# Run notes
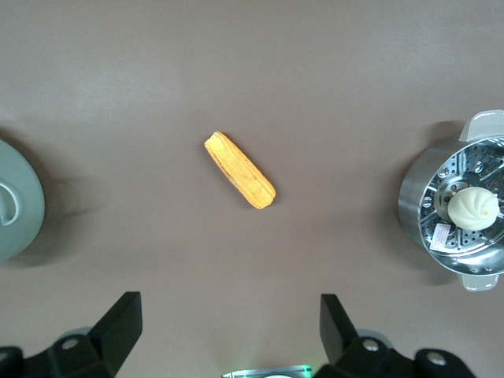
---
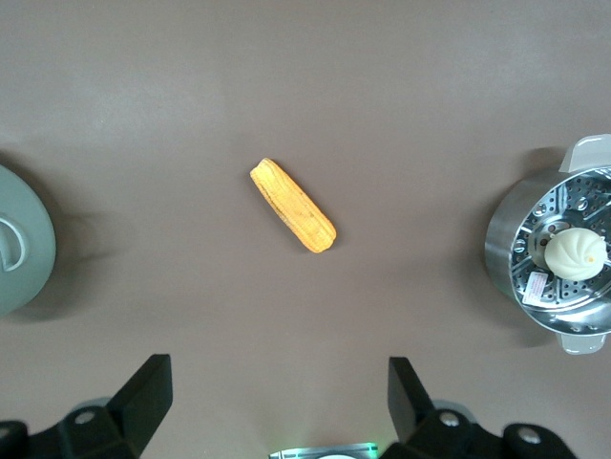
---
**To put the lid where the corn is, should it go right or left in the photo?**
right

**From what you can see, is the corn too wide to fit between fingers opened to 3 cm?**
Yes.

